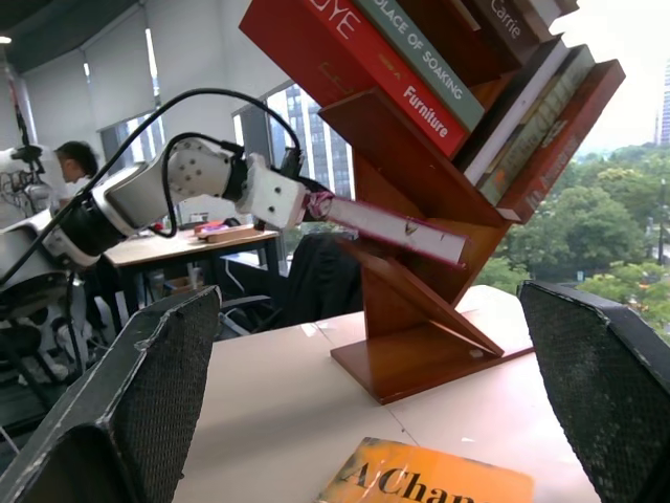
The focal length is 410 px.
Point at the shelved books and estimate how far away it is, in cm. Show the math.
Position in the image: (440, 62)
Edge pixels: (412, 65), (433, 47)
Apparent size = √((433 - 412)² + (65 - 47)²) = 28 px
Physical size ≈ 2.9 cm
Depth = focal length × physical size / apparent size = 410 × 2.9 / 28 = 42.5 cm
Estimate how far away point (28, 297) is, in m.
0.38
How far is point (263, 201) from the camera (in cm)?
39.6
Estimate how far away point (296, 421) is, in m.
0.45
